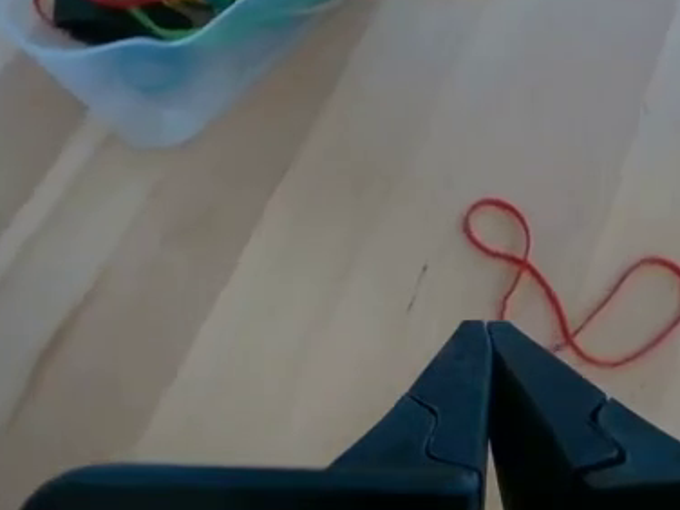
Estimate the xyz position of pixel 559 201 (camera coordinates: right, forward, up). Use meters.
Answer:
(0.100, 0.255, 0.024)

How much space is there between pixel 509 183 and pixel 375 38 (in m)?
0.098

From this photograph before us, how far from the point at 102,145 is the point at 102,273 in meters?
0.059

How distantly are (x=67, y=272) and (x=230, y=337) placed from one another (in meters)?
0.073

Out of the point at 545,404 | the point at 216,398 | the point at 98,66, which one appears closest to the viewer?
the point at 545,404

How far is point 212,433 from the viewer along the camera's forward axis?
0.766 feet

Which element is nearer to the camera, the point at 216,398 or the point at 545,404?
the point at 545,404

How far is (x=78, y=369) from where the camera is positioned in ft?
0.798

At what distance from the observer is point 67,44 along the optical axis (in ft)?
0.947

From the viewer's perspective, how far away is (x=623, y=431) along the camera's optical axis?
62 mm

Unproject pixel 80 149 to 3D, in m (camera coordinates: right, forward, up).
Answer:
(-0.113, 0.273, 0.047)

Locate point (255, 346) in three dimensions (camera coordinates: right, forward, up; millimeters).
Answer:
(-33, 242, -37)

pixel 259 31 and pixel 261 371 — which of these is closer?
pixel 261 371

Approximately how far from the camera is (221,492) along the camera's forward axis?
0.036 metres

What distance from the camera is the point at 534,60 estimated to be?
0.279m

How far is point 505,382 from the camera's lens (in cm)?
8.2

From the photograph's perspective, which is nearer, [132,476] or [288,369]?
[132,476]

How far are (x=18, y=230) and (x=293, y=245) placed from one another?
0.114 m

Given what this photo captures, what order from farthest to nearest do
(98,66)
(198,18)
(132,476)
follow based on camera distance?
1. (198,18)
2. (98,66)
3. (132,476)

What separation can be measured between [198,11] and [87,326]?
14.1 centimetres

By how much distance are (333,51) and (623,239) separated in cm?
16.2

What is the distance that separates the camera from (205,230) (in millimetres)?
258

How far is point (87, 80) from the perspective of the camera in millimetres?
229
